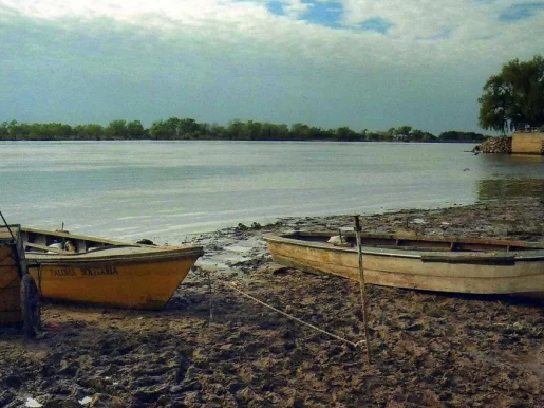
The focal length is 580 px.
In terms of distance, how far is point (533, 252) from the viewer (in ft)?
27.9

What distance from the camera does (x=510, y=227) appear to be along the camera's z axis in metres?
16.3

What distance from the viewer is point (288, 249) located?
1100 centimetres

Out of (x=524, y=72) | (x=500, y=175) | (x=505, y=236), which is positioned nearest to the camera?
(x=505, y=236)

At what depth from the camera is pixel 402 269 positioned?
9205 millimetres

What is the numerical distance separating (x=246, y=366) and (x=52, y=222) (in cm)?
1554

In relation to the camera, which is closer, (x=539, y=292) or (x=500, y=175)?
(x=539, y=292)

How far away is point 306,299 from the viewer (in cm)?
910

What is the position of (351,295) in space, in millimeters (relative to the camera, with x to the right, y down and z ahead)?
(1258, 1458, 9308)

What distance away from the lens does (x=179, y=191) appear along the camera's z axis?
30438 mm

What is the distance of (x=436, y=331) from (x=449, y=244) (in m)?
3.33

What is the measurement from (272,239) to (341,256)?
177 cm

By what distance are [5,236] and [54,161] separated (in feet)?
213

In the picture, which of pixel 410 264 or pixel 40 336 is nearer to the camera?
pixel 40 336

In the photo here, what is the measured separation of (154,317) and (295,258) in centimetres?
343

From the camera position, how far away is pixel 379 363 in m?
6.42

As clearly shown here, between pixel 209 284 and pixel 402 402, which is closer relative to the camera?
pixel 402 402

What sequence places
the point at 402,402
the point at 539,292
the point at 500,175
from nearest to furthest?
the point at 402,402, the point at 539,292, the point at 500,175

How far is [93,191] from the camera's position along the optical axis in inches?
1219

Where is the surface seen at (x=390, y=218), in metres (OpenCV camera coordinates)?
(3.79, 0.47, 18.90)

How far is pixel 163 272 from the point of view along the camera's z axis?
8415 millimetres

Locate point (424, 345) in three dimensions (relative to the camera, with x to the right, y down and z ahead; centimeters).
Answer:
(182, 169, 703)

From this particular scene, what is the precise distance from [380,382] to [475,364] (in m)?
1.28
